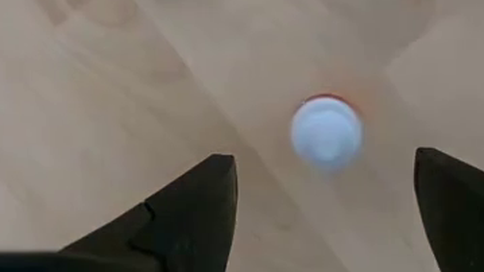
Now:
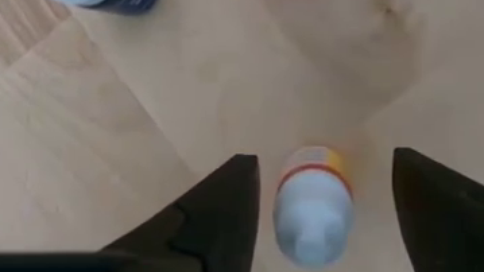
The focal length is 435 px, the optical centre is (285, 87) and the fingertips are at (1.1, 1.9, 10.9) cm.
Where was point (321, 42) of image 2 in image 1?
out of view
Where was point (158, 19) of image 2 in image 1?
out of view
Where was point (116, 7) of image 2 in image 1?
out of view
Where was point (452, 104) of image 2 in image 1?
[460, 48]
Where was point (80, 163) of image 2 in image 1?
[123, 115]
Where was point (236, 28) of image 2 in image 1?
out of view
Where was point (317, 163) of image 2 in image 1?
[335, 95]
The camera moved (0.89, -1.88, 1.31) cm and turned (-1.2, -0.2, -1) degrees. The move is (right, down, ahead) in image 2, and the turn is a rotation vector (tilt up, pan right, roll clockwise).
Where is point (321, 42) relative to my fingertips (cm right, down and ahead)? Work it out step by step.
Match in image 1: out of view, so can't triangulate
Depth ~ 12.3 cm
Right of the camera = (x - centre x) * depth / focal length = (321 - 285) * 12.3 / 435 = 1.0 cm
Down from the camera = (y - centre y) * depth / focal length = (42 - 87) * 12.3 / 435 = -1.3 cm
From the fingertips = (right, down, depth) - fingertips = (1.0, -1.3, 12.3) - (1.1, 1.9, 10.9) = (-0.1, -3.2, 1.4) cm
Between the fingers? no
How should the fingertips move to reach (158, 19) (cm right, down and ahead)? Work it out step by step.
Match in image 1: out of view, so can't triangulate
Depth ~ 12.7 cm
Right of the camera = (x - centre x) * depth / focal length = (158 - 285) * 12.7 / 435 = -3.7 cm
Down from the camera = (y - centre y) * depth / focal length = (19 - 87) * 12.7 / 435 = -2.0 cm
From the fingertips = (right, down, depth) - fingertips = (-3.7, -2.0, 12.7) - (1.1, 1.9, 10.9) = (-4.8, -3.9, 1.8) cm
Between the fingers? no
